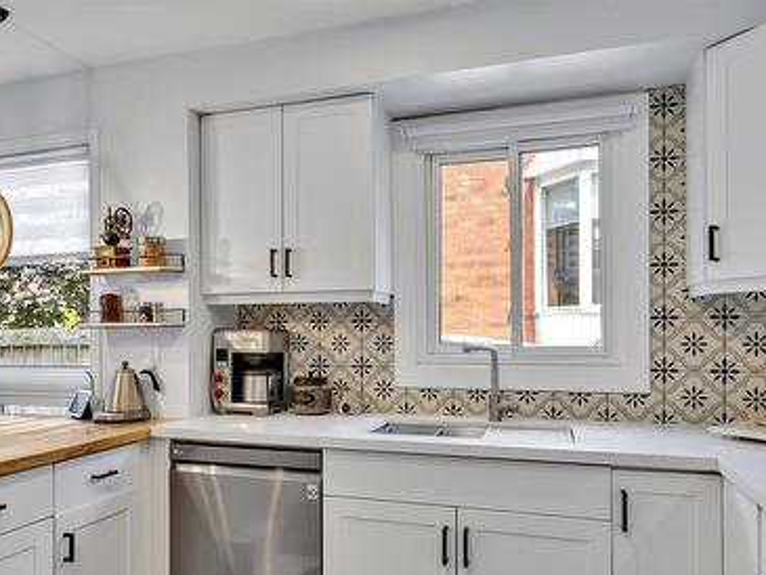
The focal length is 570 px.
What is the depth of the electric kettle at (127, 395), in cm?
246.9
